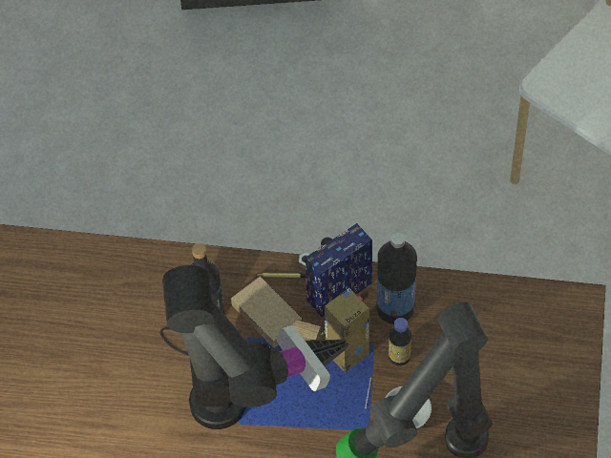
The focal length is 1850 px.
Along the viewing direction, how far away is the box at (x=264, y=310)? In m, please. 4.26 m
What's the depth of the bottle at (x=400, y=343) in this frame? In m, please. 4.12 m
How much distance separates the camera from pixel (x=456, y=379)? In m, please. 3.80 m
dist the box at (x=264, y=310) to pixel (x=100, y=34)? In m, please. 1.71 m
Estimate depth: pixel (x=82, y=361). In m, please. 4.24 m
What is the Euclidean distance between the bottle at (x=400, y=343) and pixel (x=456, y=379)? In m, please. 0.34 m
